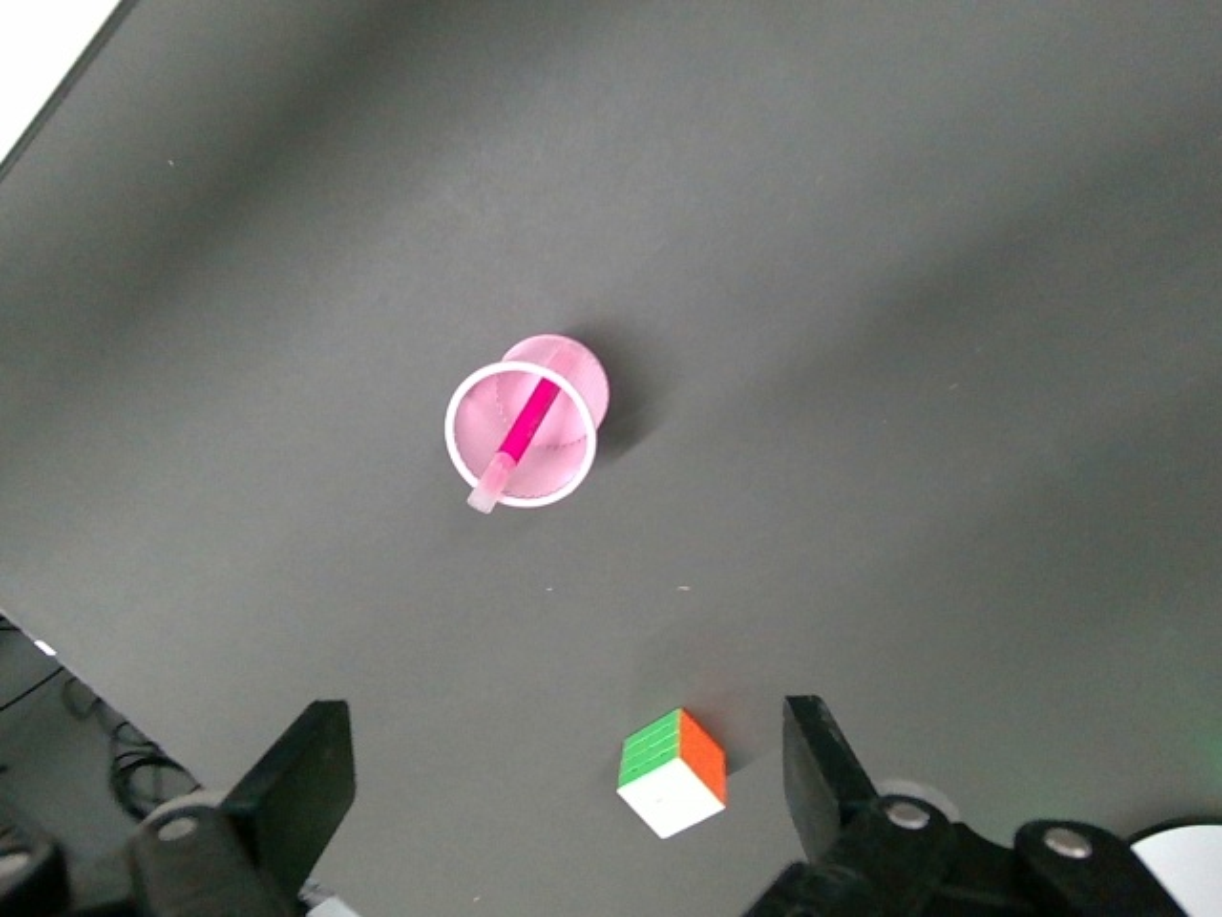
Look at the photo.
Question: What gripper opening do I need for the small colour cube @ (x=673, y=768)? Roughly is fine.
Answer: 0.09 m

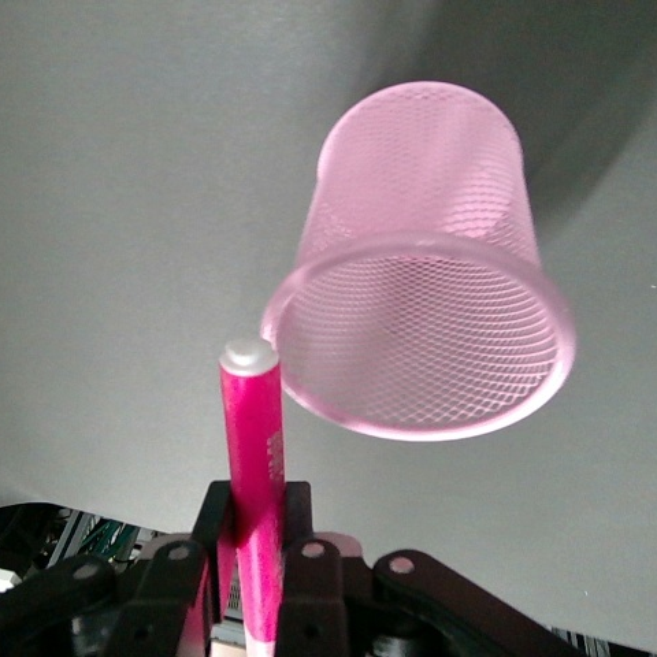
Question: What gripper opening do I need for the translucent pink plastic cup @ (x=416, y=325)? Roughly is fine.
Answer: 0.08 m

